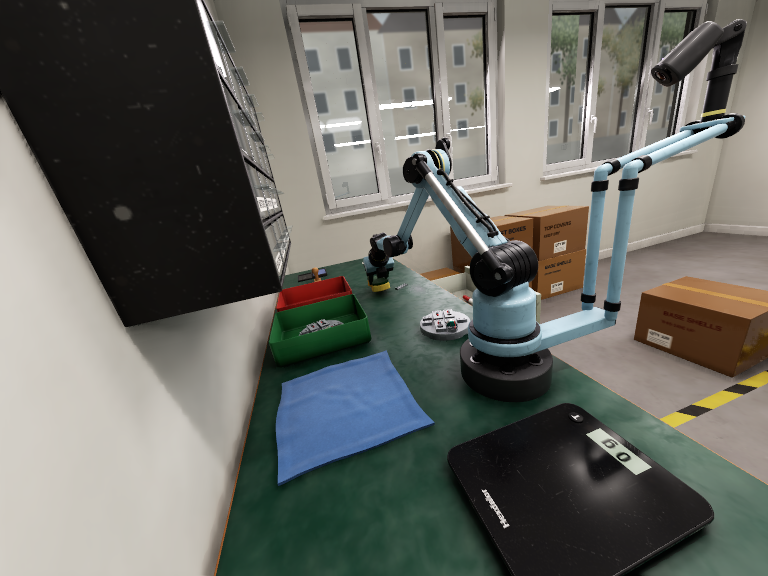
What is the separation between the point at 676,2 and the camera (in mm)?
2557

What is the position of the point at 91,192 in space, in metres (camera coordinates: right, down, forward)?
(-0.264, -0.086, 0.251)

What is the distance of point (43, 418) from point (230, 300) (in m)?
0.155

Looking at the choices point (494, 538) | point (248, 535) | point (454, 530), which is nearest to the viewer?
point (494, 538)

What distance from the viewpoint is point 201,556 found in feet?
1.064

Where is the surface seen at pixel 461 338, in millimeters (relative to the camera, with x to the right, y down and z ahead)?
(186, 121, 666)

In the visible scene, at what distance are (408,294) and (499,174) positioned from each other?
2.156m

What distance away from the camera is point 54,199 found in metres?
0.246

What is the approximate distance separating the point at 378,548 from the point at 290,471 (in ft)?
0.534

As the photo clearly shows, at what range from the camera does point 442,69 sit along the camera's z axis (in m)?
2.164

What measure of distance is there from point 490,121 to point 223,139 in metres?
2.702

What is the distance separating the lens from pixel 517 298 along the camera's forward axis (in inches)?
17.19

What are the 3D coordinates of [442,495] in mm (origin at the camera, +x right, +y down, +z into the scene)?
(72, 256, 343)

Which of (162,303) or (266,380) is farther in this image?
(266,380)

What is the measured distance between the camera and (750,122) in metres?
2.925

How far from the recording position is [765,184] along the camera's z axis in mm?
2926

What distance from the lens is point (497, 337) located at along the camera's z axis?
458 mm

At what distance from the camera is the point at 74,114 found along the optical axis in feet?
0.767

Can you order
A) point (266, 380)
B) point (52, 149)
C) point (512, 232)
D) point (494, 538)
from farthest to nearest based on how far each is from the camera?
point (512, 232) → point (266, 380) → point (494, 538) → point (52, 149)

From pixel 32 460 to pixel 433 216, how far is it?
96.44 inches

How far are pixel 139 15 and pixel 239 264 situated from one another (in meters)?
0.216

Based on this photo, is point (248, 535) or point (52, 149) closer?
point (52, 149)

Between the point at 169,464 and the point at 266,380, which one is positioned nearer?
the point at 169,464
